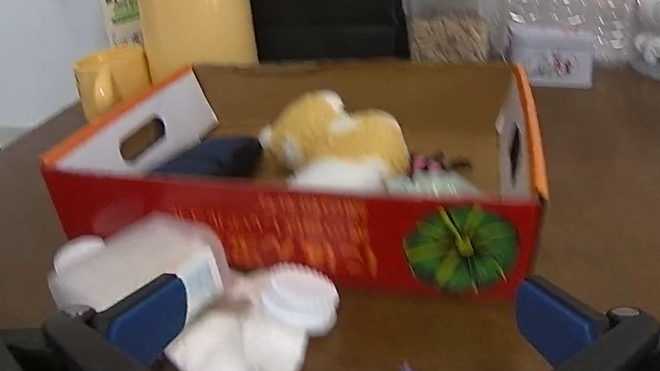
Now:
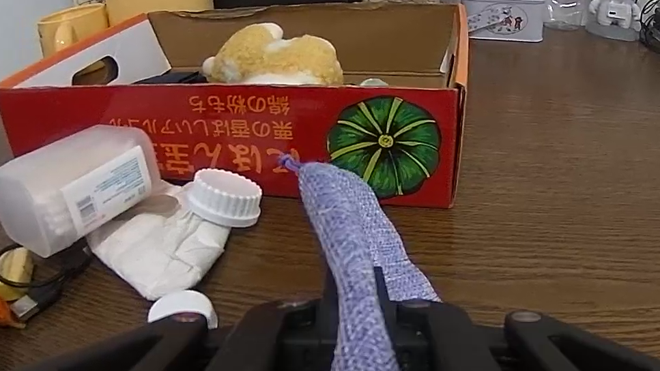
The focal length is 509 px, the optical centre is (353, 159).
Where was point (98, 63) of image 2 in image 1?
[144, 123]
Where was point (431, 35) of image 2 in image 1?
[487, 93]
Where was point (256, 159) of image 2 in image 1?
[330, 257]
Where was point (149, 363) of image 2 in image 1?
on the gripper
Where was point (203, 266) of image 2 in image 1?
out of view
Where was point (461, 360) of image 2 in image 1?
on the gripper
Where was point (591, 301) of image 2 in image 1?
out of view
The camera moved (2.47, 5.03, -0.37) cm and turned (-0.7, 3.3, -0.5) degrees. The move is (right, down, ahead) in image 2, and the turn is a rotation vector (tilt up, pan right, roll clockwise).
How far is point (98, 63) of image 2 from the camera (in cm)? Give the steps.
Match in image 1: (144, 123)
Lens distortion: too large to triangulate
Depth ≈ 42.0 cm
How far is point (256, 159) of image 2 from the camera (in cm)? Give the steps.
Match in image 1: (330, 257)
Lens distortion: small
Corrected for the turn = (330, 257) rotated by (0.7, -3.3, 0.5) degrees = (300, 251)
Shift in y = 251 - 159 = 92 px
Pixels from centre = 251 - 159 = 92 px
Depth = (focal length × move down - pixels from centre × move ahead) / shift = (509 × 5.03 - 92 × (-0.37)) / 92 = (2560.27 - (-34.04)) / 92 = 2594.31 / 92 = 28.2 cm
